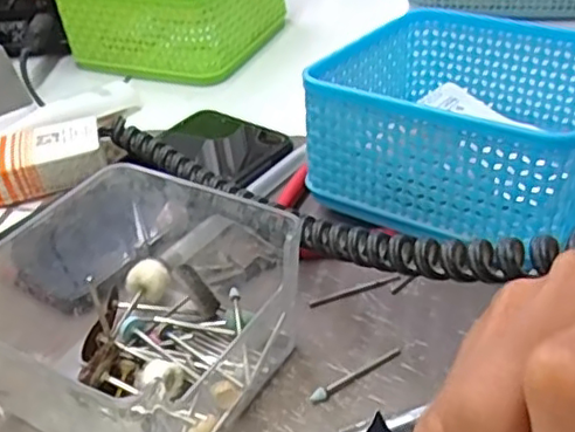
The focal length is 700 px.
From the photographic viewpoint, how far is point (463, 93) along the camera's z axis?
1.328ft

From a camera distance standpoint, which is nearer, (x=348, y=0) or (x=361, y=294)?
(x=361, y=294)

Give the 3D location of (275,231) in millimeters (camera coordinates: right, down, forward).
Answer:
(-6, 7, 335)

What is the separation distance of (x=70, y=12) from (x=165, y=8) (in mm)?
82

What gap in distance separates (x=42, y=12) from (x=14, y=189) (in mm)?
188

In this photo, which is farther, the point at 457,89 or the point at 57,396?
the point at 457,89

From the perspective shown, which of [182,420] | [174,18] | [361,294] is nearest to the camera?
[182,420]

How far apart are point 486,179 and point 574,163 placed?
0.034 meters

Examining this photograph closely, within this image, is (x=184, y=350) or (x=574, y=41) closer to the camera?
(x=184, y=350)

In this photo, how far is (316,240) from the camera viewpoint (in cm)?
29.2

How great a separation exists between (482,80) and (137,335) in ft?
0.797

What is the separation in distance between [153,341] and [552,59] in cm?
25.3

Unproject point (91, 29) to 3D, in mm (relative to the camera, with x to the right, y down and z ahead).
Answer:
(-137, -130, 502)

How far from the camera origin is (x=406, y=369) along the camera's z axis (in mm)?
271

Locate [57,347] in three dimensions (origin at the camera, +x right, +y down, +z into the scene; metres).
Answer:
(-0.096, 0.055, 0.297)

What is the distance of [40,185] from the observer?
0.391 m

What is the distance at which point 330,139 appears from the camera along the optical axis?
32.2cm

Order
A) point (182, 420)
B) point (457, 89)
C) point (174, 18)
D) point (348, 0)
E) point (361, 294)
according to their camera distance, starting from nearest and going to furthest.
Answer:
point (182, 420)
point (361, 294)
point (457, 89)
point (174, 18)
point (348, 0)

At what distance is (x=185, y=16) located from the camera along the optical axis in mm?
463

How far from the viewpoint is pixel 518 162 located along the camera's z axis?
27.2 cm

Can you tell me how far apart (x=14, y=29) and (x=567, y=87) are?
396 millimetres

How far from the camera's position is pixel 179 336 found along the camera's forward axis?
0.917 feet

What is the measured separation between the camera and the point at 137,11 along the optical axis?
47.2 centimetres
